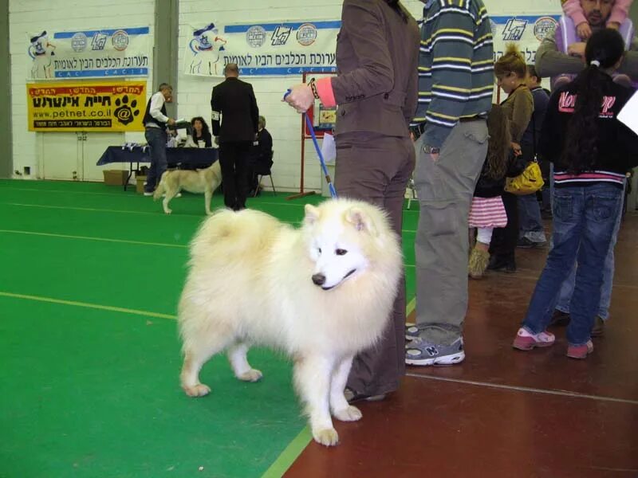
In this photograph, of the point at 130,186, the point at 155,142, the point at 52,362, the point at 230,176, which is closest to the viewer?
the point at 52,362

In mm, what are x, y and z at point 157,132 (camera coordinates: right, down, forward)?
(-2846, -1876, 10125)

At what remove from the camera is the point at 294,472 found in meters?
1.97

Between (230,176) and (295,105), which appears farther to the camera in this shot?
(230,176)

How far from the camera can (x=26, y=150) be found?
14.4 meters

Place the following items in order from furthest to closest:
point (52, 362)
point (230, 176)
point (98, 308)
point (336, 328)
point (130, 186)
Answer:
1. point (130, 186)
2. point (230, 176)
3. point (98, 308)
4. point (52, 362)
5. point (336, 328)

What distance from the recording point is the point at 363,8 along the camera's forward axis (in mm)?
2211

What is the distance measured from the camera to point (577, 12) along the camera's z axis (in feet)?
11.2

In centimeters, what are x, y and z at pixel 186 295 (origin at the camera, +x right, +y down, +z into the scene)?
(-59, 25, 255)

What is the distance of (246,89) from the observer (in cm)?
770

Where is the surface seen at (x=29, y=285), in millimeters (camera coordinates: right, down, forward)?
(-2117, 341, 4195)

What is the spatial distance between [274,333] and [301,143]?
984cm

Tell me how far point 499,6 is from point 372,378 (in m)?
9.53

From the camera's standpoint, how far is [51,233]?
6387 mm

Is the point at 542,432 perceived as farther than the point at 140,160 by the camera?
No

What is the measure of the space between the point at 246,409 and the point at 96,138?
1267 cm

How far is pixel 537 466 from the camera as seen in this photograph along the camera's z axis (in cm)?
206

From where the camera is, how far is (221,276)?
8.07 feet

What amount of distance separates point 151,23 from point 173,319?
1088 cm

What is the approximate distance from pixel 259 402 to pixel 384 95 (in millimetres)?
1411

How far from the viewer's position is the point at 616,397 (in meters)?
2.66

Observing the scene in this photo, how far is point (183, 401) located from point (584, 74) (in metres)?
2.47
